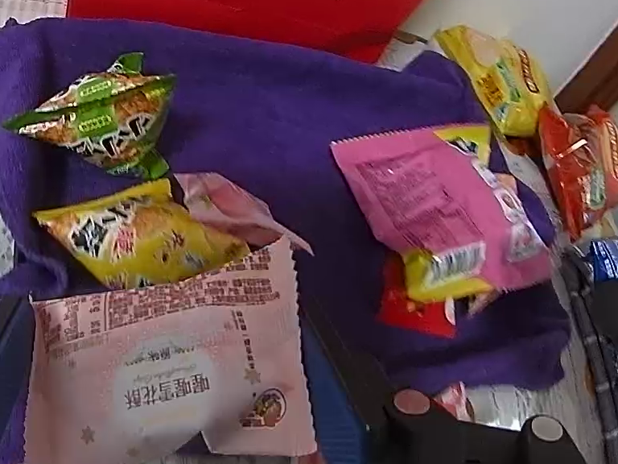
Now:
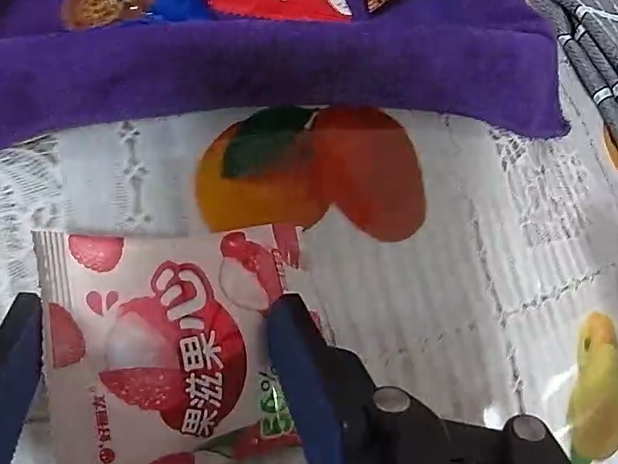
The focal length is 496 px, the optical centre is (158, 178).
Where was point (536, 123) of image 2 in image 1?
[543, 381]
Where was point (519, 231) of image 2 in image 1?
hidden
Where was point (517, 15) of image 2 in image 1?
[552, 316]
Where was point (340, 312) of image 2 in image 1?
out of view
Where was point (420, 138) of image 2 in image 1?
[477, 406]
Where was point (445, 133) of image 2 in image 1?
[491, 400]
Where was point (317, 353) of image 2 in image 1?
on the gripper
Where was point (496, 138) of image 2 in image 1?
[518, 395]
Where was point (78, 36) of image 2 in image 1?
hidden
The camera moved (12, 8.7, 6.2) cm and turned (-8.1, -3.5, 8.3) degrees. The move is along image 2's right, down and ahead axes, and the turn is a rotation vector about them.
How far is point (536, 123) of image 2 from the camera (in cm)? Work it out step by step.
Match in image 1: (543, 381)
Lens distortion: too large to triangulate
Depth by eye ≈ 17.2 cm
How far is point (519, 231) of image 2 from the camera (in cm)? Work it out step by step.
Match in image 1: hidden, so can't triangulate
Depth by eye ≈ 15.7 cm
